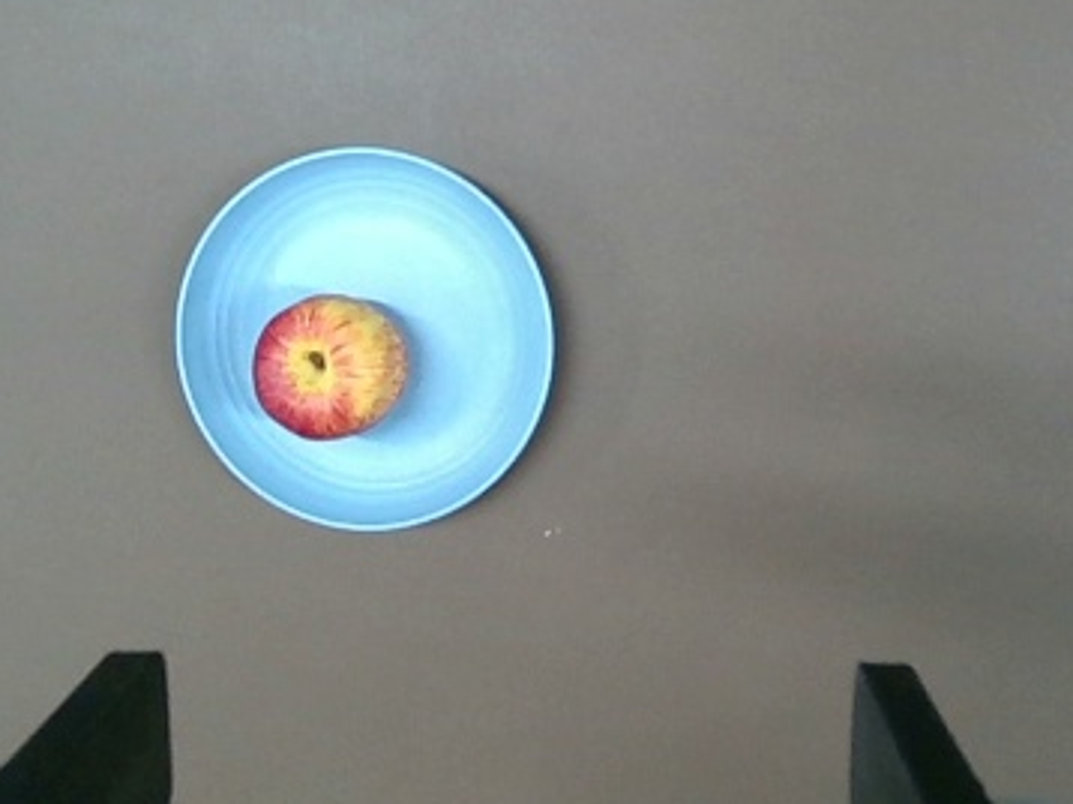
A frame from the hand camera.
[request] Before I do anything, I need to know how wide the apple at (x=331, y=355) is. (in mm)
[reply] 74 millimetres
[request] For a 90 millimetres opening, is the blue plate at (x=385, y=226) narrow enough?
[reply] no
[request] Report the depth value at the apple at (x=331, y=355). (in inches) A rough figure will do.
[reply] 22 inches
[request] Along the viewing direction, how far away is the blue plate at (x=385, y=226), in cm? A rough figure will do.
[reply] 61 centimetres
